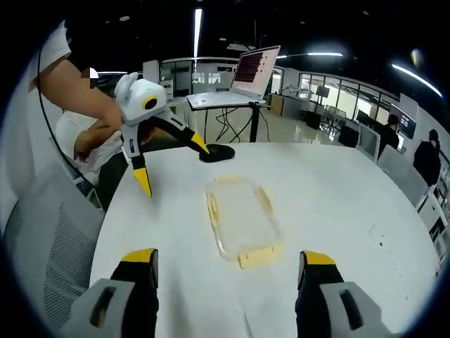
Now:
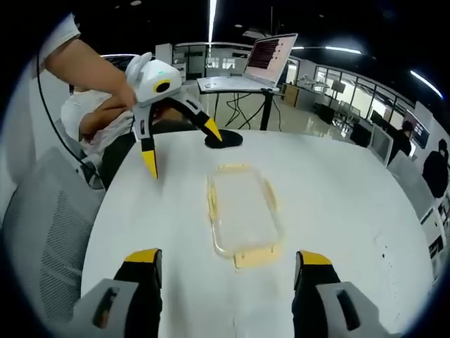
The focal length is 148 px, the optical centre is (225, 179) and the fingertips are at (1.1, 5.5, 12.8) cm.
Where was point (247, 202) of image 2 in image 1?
[245, 208]
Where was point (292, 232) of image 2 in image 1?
[291, 232]
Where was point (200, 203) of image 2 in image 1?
[200, 214]
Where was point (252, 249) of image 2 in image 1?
[254, 250]
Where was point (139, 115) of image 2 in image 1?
[128, 134]
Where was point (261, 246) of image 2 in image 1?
[262, 247]
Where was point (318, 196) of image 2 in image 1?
[311, 197]
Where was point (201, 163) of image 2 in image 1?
[196, 177]
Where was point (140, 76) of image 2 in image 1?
[129, 94]
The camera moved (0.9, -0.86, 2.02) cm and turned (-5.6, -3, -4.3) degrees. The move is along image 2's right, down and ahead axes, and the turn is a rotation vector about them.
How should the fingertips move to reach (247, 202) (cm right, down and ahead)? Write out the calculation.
Match in image 1: (245, 208)
Lens distortion: small
Without the rotation = (245, 208) rotated by (5.6, 3, 4.3) degrees = (251, 195)
Shift in y = 195 - 202 = -7 px, too small to triangulate
Depth: about 25.6 cm
Right of the camera = (x - centre x) * depth / focal length = (247 - 225) * 25.6 / 148 = 3.8 cm
Down from the camera = (y - centre y) * depth / focal length = (202 - 179) * 25.6 / 148 = 4.0 cm
From the fingertips = (right, down, depth) - fingertips = (3.8, 4.0, 25.6) - (1.1, 5.5, 12.8) = (2.7, -1.5, 12.8) cm
Would the fingertips close on that exact spot? no
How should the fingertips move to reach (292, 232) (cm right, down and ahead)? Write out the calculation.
Match in image 1: (291, 232)
Lens distortion: large, but it mostly cancels out here
Without the rotation = (291, 232) rotated by (5.6, 3, 4.3) degrees = (295, 222)
Shift in y = 222 - 232 = -10 px
Pixels from centre = 222 - 179 = 43 px
Depth = (focal length * move down - pixels from centre * move ahead) / shift = (148 * (-0.86) - 43 * 2.02) / (-10) = (-127.28 - 86.86) / (-10) = -214.14 / (-10) = 21.4 cm
Right of the camera: about 11.0 cm
Down from the camera: about 8.7 cm
From the fingertips = (right, down, depth) - fingertips = (11.0, 8.7, 21.4) - (1.1, 5.5, 12.8) = (9.9, 3.2, 8.6) cm
Would the fingertips close on that exact spot? no
